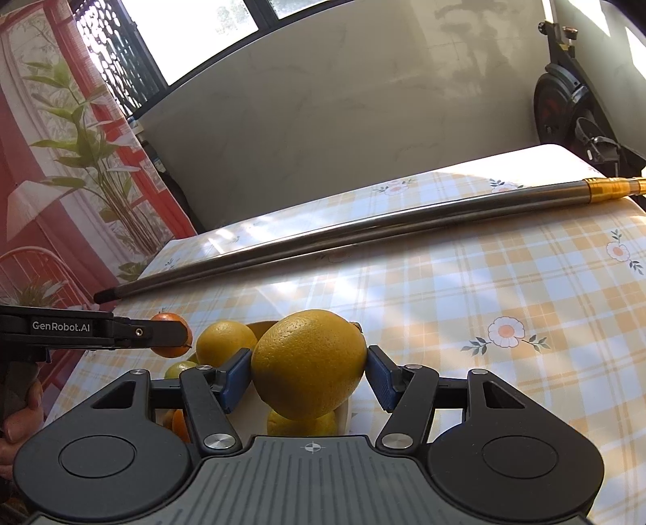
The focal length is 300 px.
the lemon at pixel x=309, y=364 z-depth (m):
0.11
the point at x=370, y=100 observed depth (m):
1.22
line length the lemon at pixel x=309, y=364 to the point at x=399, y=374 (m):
0.03
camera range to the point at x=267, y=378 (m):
0.11
